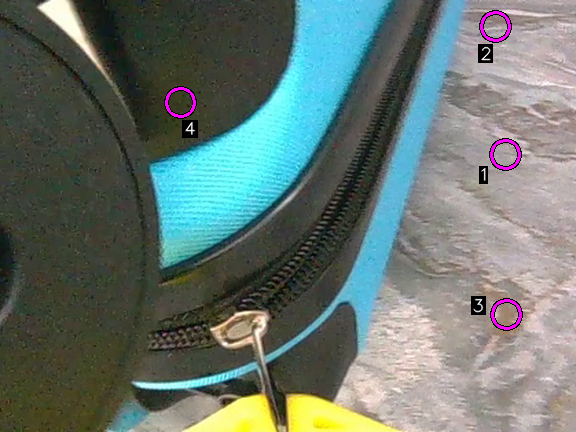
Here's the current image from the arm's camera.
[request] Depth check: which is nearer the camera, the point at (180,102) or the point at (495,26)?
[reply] point at (180,102)
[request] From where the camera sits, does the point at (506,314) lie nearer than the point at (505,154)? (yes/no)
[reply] Yes.
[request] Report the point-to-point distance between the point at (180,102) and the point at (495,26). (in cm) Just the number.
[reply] 35.2
